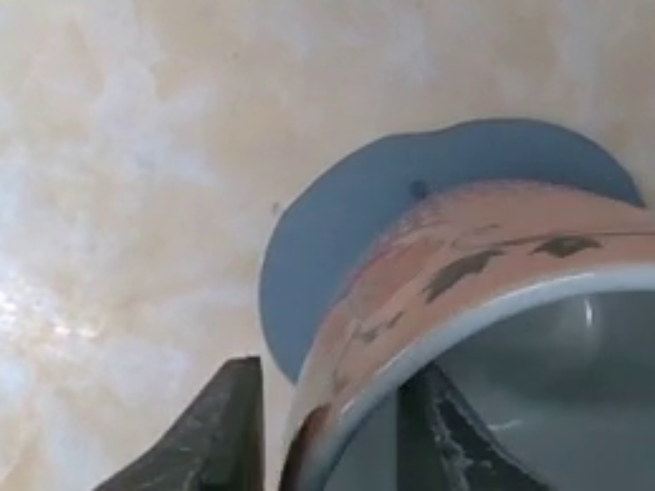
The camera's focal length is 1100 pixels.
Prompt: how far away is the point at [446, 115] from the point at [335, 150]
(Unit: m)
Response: 0.023 m.

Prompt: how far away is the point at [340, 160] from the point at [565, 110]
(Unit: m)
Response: 0.047 m.

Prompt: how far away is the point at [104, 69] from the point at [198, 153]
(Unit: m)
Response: 0.024 m.

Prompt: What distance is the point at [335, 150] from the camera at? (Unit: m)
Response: 0.220 m.

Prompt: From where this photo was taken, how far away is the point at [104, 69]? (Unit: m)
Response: 0.215 m.

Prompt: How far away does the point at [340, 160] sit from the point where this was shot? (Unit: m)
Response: 0.221 m.

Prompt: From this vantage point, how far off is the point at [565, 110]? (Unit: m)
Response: 0.220 m.

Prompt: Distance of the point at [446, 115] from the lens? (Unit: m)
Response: 0.220 m.

